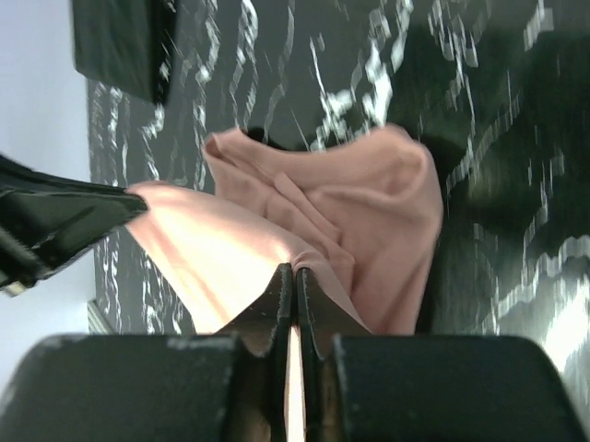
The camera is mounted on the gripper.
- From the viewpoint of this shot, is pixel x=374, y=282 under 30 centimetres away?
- yes
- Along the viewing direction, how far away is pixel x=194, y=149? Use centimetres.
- 37.5 centimetres, roughly.
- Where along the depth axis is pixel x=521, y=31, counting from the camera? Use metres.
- Depth: 0.164 metres.
